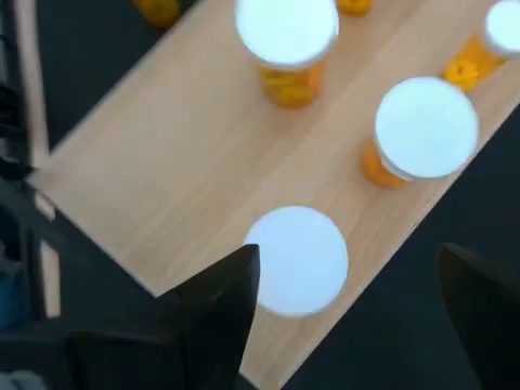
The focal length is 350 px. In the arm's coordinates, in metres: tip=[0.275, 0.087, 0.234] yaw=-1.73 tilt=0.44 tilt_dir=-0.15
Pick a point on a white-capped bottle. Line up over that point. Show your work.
White-capped bottle: at (296, 260)
Spot straight below the gripper: (339, 248)
Error right in the picture ≈ -0.018 m
Error up in the picture ≈ -0.005 m
Picture right, in the arm's axes = (cos(yaw), sin(yaw)) = (cos(-1.73), sin(-1.73)) = (-0.159, -0.987)
Picture up, in the arm's axes = (-sin(yaw), cos(yaw)) = (0.987, -0.159)
Move = error right · picture right + error up · picture up = -0.018 · (-0.159, -0.987) + (-0.005) · (0.987, -0.159) = (-0.002, 0.019) m
New position = tip + move = (0.275, 0.087) + (-0.002, 0.019) = (0.273, 0.106) m
Distance to move = √((-0.002)² + 0.019²) = 0.019 m
Lined up before moving (within 0.02 m)? 0.019 < 0.02, so yes
